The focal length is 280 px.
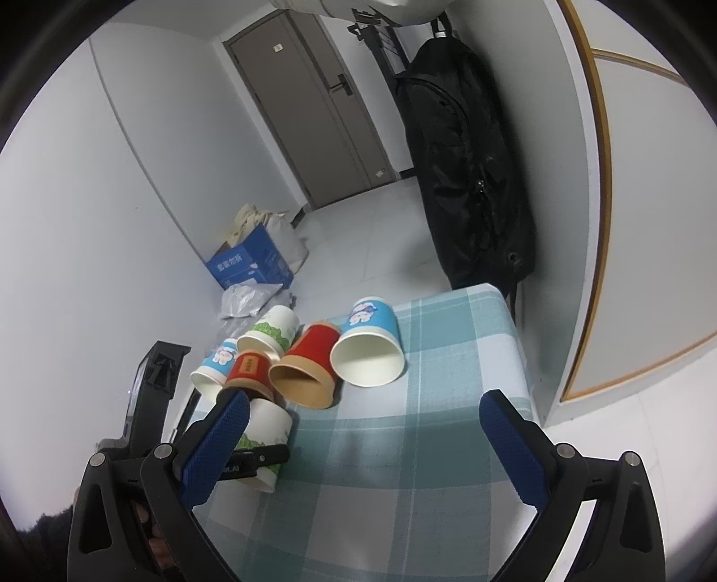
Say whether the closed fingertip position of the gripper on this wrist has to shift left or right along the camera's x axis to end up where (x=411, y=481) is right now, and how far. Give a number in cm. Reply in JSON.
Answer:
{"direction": "right", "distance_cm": 3.5}

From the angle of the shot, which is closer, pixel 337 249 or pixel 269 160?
pixel 337 249

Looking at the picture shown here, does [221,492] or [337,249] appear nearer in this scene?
[221,492]

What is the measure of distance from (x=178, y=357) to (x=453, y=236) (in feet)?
1.23

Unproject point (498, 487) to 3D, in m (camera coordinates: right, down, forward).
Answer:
(0.096, 0.128, 0.152)

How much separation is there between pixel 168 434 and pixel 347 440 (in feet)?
3.37

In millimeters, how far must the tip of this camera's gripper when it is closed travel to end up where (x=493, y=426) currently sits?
62

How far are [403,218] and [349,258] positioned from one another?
42.1 centimetres

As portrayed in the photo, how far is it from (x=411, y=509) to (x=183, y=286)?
1.29m

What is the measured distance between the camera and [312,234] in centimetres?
197.2

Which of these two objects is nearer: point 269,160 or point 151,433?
point 151,433

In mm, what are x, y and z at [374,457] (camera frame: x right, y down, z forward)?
(8, 127, 214)

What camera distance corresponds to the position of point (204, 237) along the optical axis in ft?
4.12

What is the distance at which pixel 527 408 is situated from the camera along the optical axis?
0.19 m

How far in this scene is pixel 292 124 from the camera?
1.91 m

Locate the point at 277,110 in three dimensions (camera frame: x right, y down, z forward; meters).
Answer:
(-0.750, -1.707, 1.813)

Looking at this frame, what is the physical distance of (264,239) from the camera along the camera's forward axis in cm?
130.6

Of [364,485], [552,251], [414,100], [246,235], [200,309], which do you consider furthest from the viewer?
[246,235]

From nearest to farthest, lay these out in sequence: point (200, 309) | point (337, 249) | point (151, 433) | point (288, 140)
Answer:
point (151, 433) < point (200, 309) < point (337, 249) < point (288, 140)

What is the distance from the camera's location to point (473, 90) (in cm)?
24.0

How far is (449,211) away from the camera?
353 millimetres

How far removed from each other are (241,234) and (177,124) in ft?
2.81

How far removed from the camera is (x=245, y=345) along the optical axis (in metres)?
0.33

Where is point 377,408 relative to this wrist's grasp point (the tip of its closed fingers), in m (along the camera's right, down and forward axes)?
(0.010, 0.057, 0.124)

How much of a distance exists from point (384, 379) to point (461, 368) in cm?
7.8

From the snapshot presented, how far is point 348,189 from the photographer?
2.29m

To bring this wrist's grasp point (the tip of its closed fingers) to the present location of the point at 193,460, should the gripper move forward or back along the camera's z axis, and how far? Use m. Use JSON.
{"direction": "back", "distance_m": 0.069}
